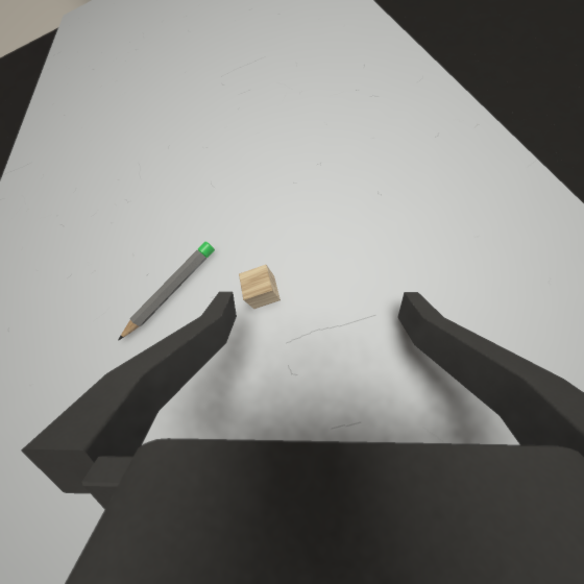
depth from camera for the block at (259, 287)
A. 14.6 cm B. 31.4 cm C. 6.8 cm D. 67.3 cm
A
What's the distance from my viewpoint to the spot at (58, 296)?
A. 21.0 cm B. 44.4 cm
A
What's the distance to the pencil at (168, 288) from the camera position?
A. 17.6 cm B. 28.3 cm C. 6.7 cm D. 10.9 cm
A
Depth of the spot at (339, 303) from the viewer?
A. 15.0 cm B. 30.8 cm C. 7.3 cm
A
